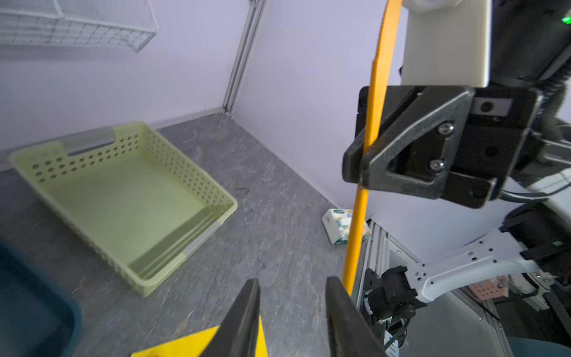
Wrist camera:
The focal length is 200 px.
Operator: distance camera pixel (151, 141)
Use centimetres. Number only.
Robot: 47.2
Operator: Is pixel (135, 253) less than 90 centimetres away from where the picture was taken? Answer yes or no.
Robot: Yes.
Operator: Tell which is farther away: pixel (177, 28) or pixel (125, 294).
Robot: pixel (177, 28)
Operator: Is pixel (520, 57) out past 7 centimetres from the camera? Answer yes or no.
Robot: Yes.
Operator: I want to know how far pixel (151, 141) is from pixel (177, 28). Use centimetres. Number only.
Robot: 27.1
